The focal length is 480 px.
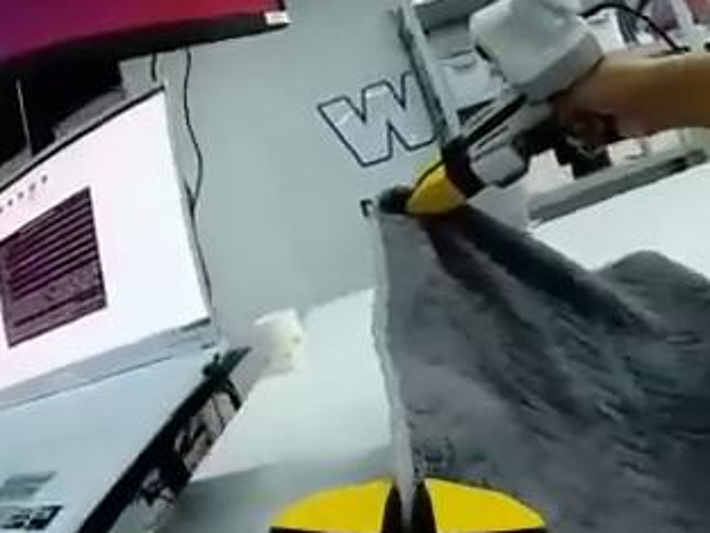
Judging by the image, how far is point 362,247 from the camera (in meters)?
2.871

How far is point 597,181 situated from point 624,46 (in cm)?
74.1

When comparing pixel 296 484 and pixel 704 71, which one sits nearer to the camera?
pixel 704 71

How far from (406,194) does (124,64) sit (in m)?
2.945

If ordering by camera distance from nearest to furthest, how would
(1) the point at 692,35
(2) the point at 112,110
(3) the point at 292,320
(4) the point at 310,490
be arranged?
(4) the point at 310,490
(2) the point at 112,110
(3) the point at 292,320
(1) the point at 692,35

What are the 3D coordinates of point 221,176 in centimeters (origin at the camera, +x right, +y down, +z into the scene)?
(-79.6, -53.0, 276.5)

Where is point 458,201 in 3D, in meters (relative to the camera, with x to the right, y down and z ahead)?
(0.074, -0.047, 0.338)

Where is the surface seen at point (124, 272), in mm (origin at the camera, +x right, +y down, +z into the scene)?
(-203, 4, 390)

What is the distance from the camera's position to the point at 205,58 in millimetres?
2705

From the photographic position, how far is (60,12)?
13.98 inches

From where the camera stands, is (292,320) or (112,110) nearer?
(112,110)

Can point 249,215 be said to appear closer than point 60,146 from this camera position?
No

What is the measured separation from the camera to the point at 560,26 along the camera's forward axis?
0.253 m

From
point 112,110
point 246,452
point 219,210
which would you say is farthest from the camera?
point 219,210

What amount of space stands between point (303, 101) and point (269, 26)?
2401mm

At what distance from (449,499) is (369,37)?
300.1cm

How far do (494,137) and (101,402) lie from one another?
1.140 feet

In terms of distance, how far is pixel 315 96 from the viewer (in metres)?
2.769

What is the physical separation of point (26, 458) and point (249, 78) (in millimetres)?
2829

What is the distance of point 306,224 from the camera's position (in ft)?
9.299

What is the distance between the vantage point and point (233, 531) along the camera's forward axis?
0.326 m

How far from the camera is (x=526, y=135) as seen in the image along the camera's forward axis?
0.984 ft

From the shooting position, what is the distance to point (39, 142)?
44.3 cm
